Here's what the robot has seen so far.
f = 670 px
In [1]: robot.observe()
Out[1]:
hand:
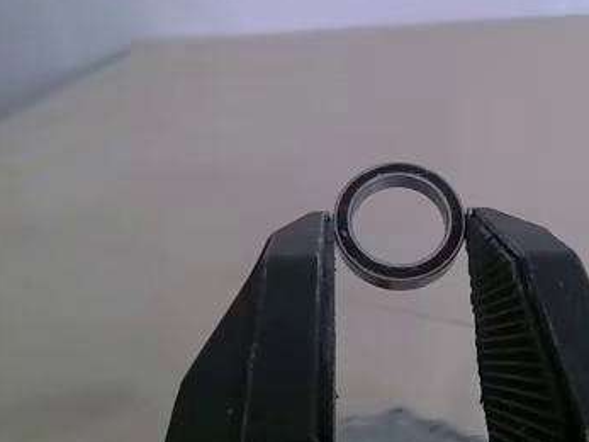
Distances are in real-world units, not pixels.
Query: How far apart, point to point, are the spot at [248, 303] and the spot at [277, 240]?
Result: approximately 1.2cm
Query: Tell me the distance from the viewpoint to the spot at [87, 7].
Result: approximately 85.2cm
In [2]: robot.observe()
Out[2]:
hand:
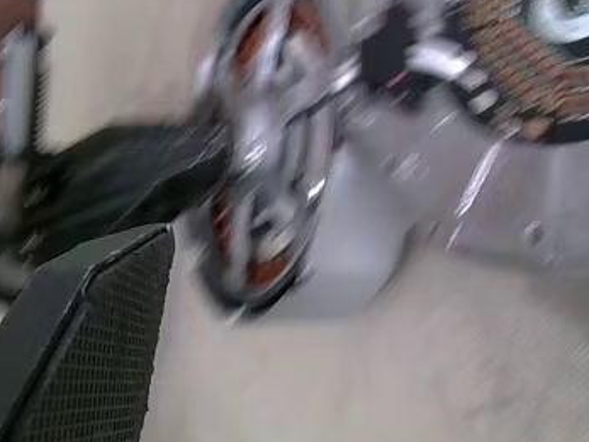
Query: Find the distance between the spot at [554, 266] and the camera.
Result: approximately 9.3cm
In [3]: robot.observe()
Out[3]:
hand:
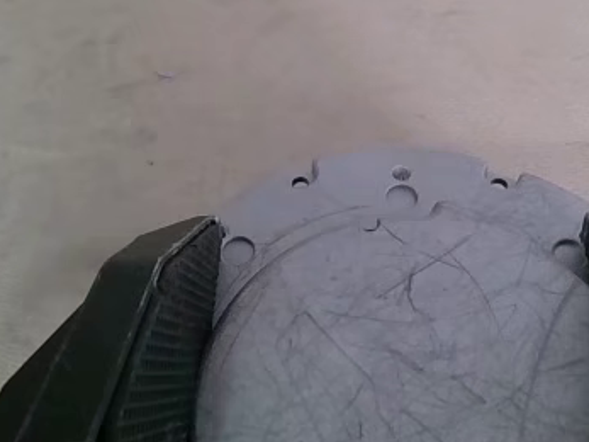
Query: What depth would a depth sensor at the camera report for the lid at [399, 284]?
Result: approximately 8.7cm
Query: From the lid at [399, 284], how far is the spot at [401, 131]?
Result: approximately 6.1cm
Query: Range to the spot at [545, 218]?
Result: approximately 9.8cm
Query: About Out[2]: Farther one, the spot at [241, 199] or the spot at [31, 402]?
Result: the spot at [241, 199]
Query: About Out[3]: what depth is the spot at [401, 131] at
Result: approximately 14.1cm
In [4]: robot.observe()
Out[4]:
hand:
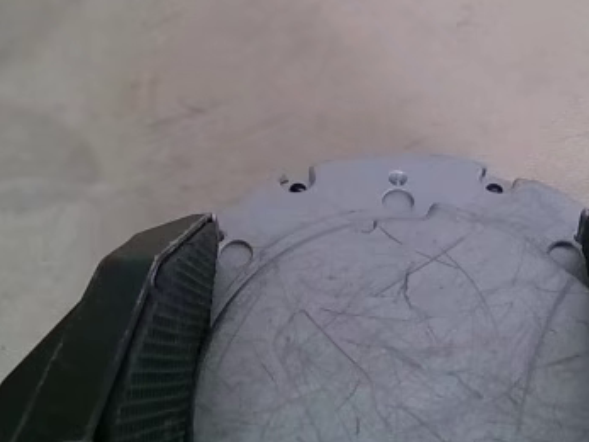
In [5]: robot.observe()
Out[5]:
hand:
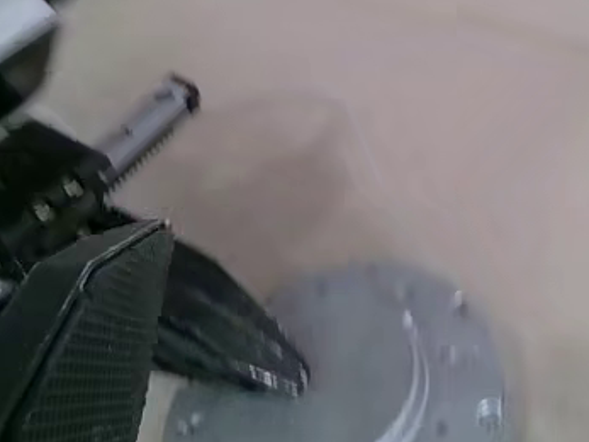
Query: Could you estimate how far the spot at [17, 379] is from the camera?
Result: approximately 6.3cm
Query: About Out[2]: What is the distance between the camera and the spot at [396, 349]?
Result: approximately 16.0cm
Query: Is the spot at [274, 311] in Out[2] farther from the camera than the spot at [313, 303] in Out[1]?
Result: yes
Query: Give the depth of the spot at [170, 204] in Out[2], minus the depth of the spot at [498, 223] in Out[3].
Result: 8.0cm
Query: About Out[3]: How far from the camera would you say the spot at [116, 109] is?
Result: approximately 15.5cm
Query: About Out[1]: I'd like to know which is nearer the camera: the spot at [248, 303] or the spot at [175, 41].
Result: the spot at [248, 303]
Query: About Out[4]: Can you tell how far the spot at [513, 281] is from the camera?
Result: approximately 9.0cm
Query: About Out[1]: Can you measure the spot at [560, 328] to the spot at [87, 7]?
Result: approximately 88.5cm
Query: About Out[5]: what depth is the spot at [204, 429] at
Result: approximately 18.0cm
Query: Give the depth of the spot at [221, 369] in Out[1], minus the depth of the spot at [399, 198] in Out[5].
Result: -18.6cm
